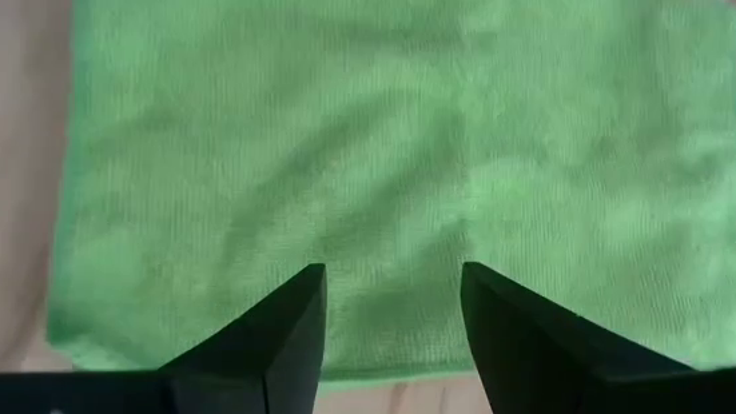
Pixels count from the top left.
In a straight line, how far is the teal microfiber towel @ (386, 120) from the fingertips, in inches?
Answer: 3.5
